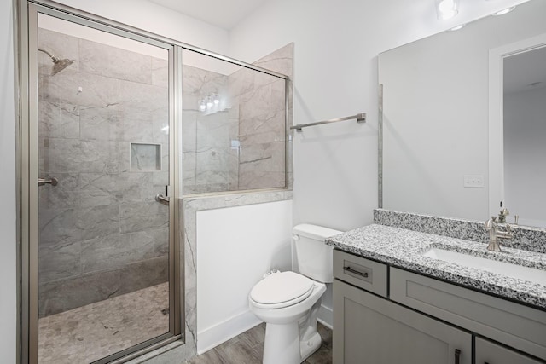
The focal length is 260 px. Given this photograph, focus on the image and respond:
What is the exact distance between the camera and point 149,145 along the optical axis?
196 cm

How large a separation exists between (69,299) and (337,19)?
2817mm

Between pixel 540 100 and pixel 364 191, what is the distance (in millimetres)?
935

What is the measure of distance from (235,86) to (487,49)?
204cm

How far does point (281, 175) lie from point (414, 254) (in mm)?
1426

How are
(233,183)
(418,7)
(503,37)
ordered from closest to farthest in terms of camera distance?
(503,37)
(418,7)
(233,183)

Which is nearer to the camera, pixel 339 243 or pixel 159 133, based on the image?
pixel 339 243

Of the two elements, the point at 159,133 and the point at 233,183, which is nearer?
the point at 159,133

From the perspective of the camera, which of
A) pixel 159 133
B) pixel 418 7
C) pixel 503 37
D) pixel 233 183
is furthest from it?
pixel 233 183

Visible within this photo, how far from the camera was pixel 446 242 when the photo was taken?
4.15 ft

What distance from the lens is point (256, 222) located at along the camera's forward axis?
2.04m

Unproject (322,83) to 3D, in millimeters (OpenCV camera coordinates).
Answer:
(386, -760, 2014)

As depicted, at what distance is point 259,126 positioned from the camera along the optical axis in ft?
8.50

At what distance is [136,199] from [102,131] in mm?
604

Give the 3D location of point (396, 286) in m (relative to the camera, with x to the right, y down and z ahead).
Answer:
(0.50, 0.42, 1.05)

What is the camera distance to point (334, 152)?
76.5 inches

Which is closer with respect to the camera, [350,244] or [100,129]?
[350,244]

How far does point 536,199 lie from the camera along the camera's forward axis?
116cm

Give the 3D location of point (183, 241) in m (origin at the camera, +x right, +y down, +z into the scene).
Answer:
(-0.57, 0.38, 1.66)

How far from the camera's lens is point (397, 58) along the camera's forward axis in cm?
157

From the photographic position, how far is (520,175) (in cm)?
118

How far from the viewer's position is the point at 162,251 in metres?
1.81

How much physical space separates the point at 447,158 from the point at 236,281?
5.19ft
